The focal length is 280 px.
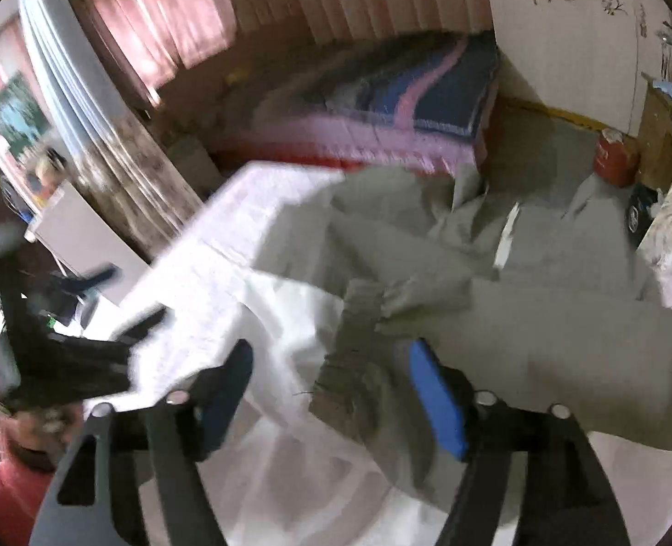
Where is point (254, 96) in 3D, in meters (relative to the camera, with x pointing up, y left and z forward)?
(1.226, 0.563, 1.635)

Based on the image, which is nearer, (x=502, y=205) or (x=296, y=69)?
(x=502, y=205)

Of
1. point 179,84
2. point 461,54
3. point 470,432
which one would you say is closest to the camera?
point 470,432

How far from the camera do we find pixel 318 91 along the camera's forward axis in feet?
4.165

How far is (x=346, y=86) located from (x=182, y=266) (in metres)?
1.246

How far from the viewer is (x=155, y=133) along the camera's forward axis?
1720 millimetres

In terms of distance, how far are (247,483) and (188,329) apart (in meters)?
0.214

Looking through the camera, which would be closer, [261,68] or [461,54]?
[461,54]

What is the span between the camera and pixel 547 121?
144.7 centimetres

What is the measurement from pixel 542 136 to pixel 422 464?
82.86 inches

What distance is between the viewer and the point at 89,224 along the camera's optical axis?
1.018m

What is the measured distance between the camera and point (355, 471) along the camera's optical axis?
0.554ft

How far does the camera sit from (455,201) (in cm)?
26.1

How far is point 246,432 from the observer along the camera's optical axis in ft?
0.712

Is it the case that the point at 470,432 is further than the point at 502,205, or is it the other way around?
the point at 502,205

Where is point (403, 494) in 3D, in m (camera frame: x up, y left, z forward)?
(-0.164, -0.050, 0.157)

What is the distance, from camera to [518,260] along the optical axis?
0.717 ft

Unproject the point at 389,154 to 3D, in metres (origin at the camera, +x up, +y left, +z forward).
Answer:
(0.524, -0.238, 1.160)

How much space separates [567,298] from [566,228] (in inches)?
2.54

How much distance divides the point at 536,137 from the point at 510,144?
0.260 metres

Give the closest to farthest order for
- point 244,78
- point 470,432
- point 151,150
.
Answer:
point 470,432
point 151,150
point 244,78

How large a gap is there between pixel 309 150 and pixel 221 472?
1492 millimetres

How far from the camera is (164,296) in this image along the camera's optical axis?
384 millimetres
